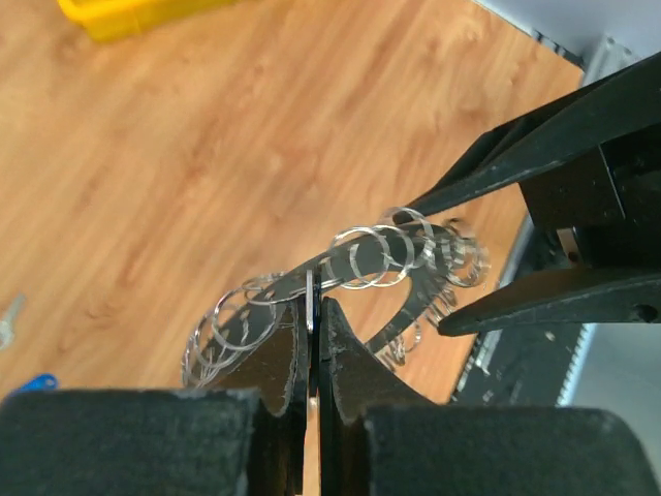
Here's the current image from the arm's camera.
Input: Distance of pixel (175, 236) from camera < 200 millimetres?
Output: no
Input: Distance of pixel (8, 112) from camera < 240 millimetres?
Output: no
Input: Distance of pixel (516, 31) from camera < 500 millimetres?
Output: no
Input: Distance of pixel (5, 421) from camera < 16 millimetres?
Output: no
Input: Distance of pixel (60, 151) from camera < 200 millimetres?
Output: no
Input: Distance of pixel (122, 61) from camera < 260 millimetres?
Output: no
